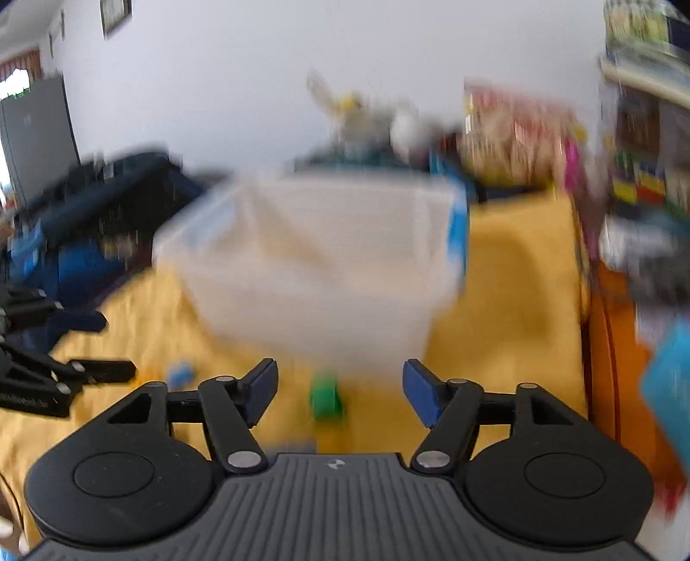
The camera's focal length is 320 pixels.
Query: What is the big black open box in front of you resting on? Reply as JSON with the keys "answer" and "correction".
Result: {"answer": "a cloth-covered surface", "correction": "The big open box is white, not black."}
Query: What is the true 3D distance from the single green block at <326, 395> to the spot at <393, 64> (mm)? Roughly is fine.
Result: 645
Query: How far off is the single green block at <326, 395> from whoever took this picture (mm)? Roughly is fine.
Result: 245
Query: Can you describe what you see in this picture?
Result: My dark gripper fingers are in front of a large open white box and a few small colourful objects on a yellow cloth, with another black gripper at the left and assorted items in the background.
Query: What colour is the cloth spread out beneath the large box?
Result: Mustard yellow
